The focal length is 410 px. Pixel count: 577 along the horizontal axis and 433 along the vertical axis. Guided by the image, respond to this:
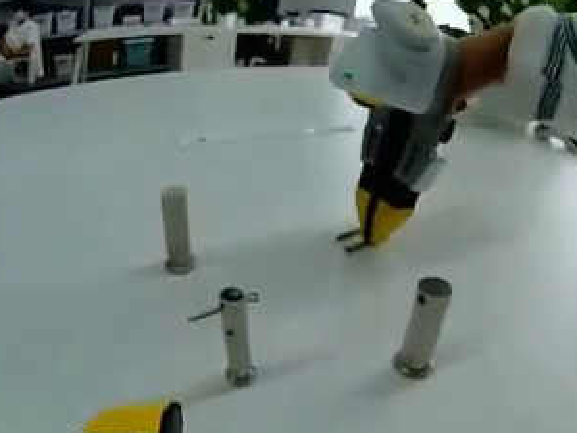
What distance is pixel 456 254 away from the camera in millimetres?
352

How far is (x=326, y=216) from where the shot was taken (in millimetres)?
405

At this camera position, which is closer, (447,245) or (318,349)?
(318,349)

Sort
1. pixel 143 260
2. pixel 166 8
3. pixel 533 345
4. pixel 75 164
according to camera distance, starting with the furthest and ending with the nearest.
pixel 166 8 → pixel 75 164 → pixel 143 260 → pixel 533 345

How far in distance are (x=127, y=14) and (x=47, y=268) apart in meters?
5.008

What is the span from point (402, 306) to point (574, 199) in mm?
400

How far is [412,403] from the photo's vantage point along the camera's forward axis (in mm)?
213

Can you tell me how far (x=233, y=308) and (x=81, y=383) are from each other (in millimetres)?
119

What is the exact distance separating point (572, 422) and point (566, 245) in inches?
9.95

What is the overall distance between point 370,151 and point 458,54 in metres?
0.113

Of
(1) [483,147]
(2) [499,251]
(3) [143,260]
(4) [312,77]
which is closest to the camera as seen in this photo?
(3) [143,260]

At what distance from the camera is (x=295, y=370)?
23.7cm

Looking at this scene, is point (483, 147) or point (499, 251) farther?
point (483, 147)

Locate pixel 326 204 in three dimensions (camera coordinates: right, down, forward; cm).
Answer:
(3.9, -1.2, 42.4)

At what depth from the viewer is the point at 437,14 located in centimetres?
299.0

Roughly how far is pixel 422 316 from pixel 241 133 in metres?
0.466

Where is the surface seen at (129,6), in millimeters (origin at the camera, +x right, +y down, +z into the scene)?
(-2066, -2481, 4241)

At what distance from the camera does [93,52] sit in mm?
4123

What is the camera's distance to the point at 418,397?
8.51 inches

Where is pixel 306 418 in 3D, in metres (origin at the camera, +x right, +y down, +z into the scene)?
(0.006, 0.111, 0.206)

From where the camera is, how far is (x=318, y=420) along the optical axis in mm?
205

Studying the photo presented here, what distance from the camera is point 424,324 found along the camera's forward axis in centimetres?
21.2

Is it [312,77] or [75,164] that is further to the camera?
[312,77]
